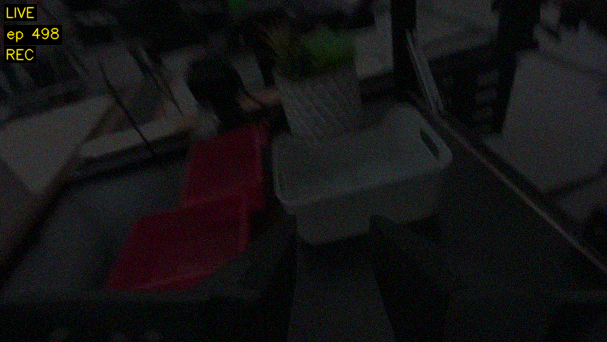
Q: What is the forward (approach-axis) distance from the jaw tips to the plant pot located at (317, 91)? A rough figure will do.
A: Around 37 cm forward.
